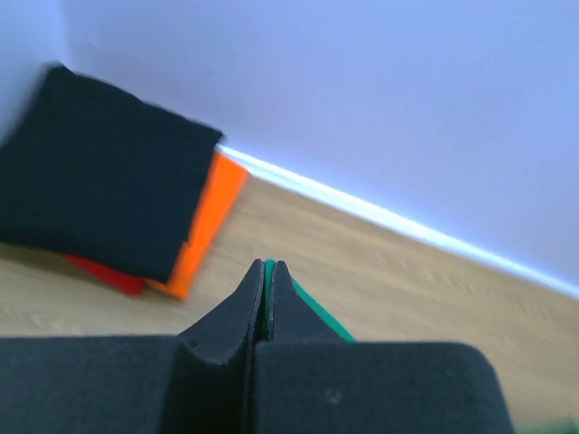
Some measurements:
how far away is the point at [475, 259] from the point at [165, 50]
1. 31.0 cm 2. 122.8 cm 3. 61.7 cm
3. 61.7 cm
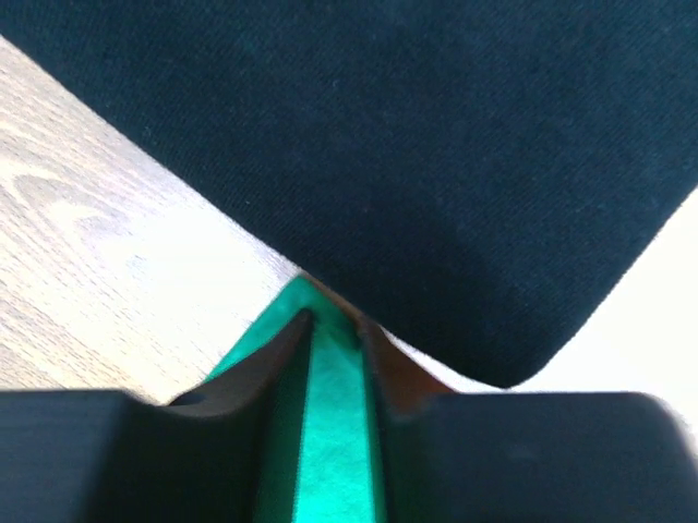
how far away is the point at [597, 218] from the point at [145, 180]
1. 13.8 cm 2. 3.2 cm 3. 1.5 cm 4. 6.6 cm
1. 13.8 cm
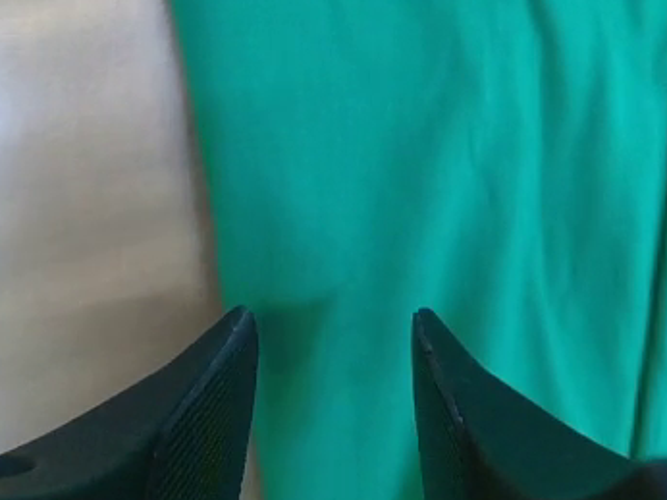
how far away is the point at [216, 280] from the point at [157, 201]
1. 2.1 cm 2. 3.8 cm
1. 2.1 cm
